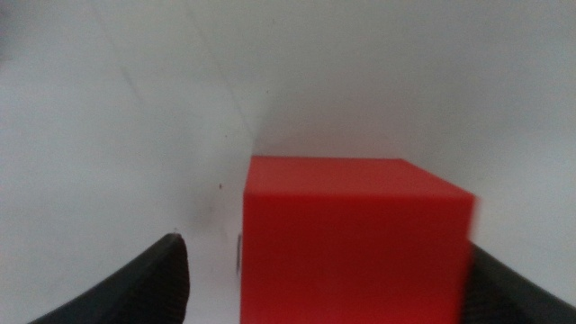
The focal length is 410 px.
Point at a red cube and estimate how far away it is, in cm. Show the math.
Pixel: (356, 244)
Edges: (243, 239), (469, 244)
Span in pixels = sqrt((469 - 243)^2 + (244 - 239)^2) = 226 px
True span: about 5.6 cm
Depth = focal length * true span / span in pixels = 410 * 5.6 / 226 = 10.2 cm
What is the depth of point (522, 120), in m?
0.131
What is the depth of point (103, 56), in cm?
11.4
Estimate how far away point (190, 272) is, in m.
0.129
